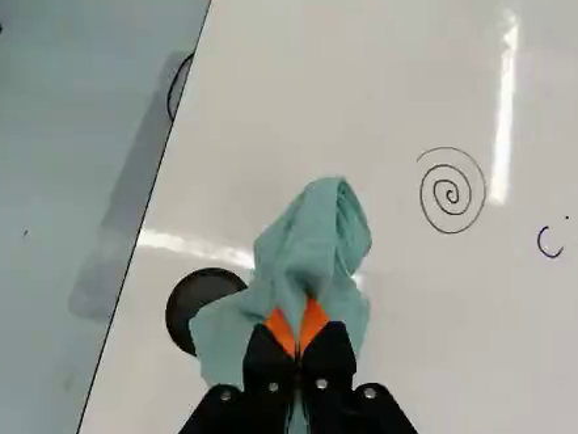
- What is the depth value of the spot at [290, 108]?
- 390 millimetres
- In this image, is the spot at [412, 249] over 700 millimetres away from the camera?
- No
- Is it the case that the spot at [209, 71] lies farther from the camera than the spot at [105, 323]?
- No
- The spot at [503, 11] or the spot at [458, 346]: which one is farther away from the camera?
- The spot at [503, 11]
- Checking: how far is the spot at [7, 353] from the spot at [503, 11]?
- 1569 millimetres
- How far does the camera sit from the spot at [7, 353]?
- 1028 millimetres
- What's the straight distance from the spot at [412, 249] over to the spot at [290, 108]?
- 216 millimetres
